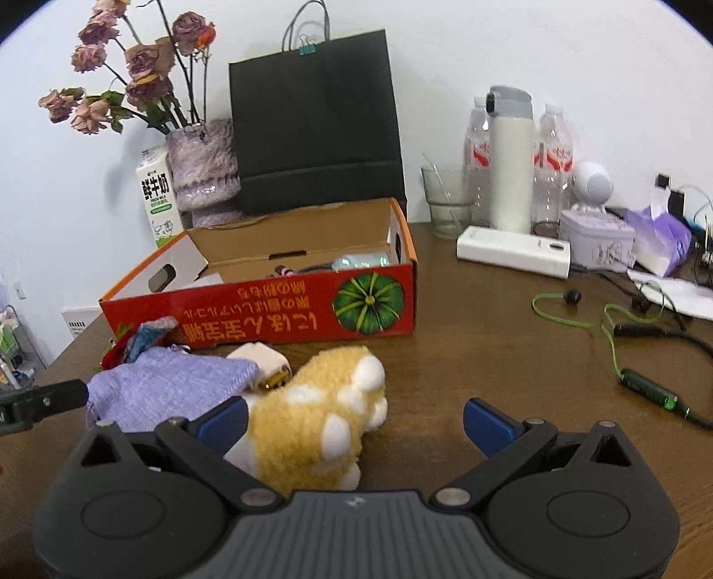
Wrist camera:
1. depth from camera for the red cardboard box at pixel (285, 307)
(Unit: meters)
about 0.275 m
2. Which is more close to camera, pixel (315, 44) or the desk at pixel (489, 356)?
the desk at pixel (489, 356)
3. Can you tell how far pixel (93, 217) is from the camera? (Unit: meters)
about 0.660 m
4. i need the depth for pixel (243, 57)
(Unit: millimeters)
about 437 mm
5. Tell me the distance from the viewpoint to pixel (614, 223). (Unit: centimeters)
about 33.8 cm
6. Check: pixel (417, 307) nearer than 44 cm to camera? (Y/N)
Y
